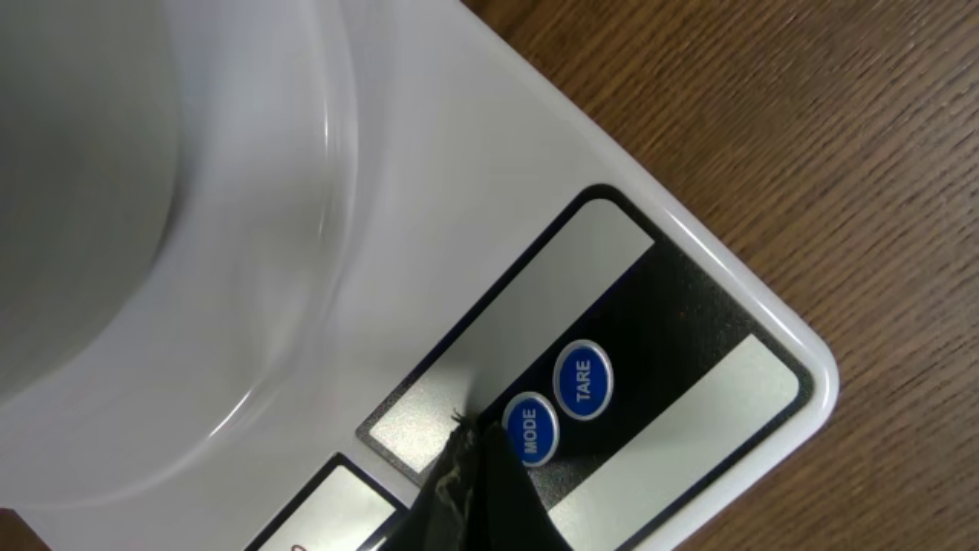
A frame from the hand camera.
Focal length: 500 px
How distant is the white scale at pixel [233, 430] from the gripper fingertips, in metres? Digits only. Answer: 0.051
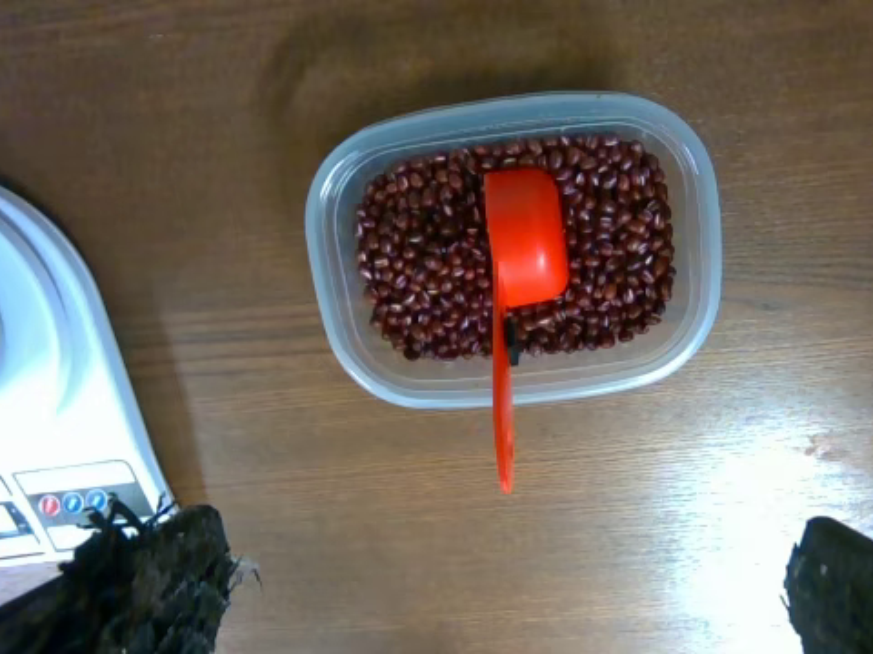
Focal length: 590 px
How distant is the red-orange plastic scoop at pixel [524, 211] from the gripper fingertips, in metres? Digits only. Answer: 0.160
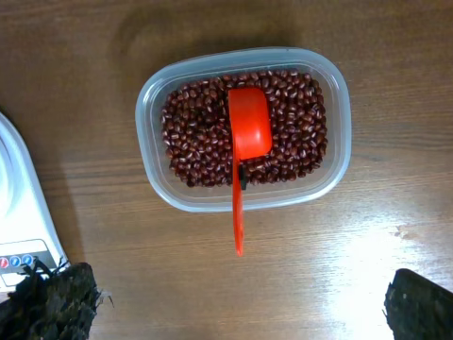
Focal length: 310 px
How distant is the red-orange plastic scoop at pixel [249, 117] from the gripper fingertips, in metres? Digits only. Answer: 0.156
